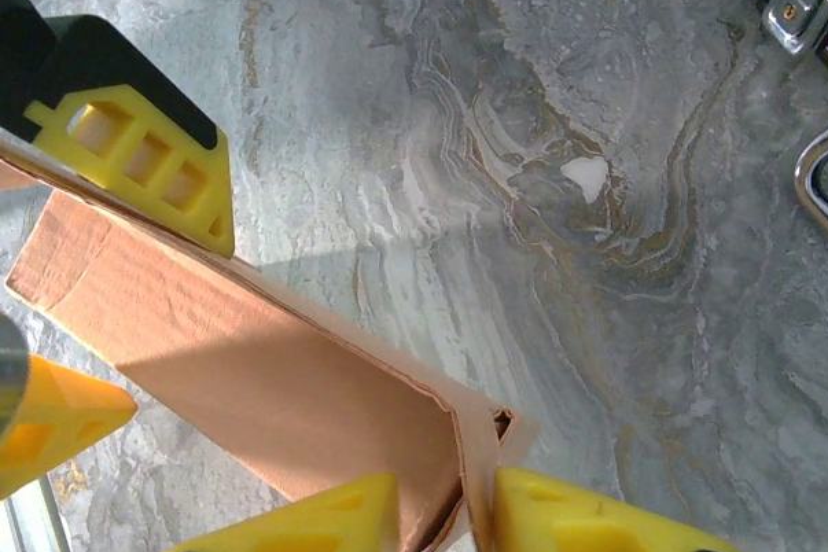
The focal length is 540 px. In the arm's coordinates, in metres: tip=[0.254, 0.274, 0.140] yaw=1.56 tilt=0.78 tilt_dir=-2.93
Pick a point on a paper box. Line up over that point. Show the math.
Paper box: at (275, 361)
Spot straight below the gripper: (467, 491)
Offset right in the image ≈ -0.043 m
Offset up in the image ≈ 0.030 m
Image right, in the arm's axes = (cos(yaw), sin(yaw)) = (cos(1.56), sin(1.56)) = (0.011, 1.000)
Image up, in the arm's axes = (-sin(yaw), cos(yaw)) = (-1.000, 0.011)
Move = offset right · image right + offset up · image up = -0.043 · (0.011, 1.000) + 0.030 · (-1.000, 0.011) = (-0.030, -0.043) m
Target = tip + move = (0.254, 0.274) + (-0.030, -0.043) = (0.224, 0.231) m
Distance to move = √((-0.030)² + (-0.043)²) = 0.052 m
Already lined up (within 0.02 m)? 0.052 ≥ 0.02, so no
